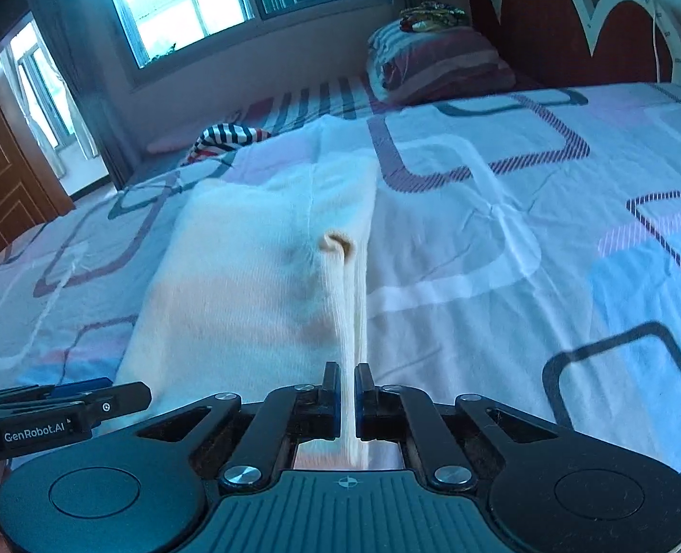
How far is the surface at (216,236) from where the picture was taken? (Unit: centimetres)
29.3 centimetres from the camera.

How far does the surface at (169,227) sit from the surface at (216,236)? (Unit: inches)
Approximately 7.0 inches.

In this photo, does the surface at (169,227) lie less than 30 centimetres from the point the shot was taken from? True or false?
False

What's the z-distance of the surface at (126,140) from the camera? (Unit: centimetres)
About 185.0 centimetres.

